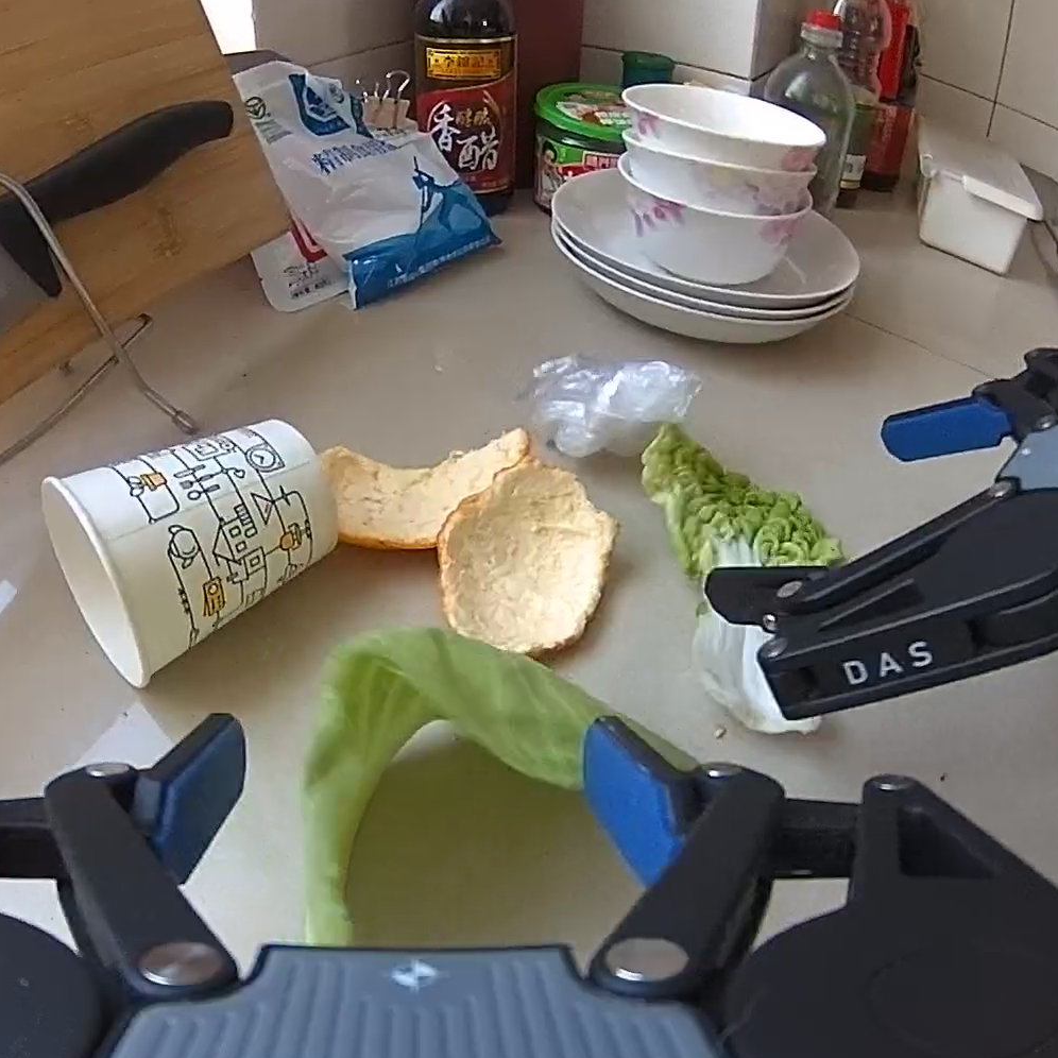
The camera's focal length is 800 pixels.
Q: Would the tipped paper cup sit on the right once the photo is rotated through 180 degrees?
A: Yes.
Q: If you cut the photo in half but wanted to keep the tipped paper cup, which half would you keep, left or right?
A: Left.
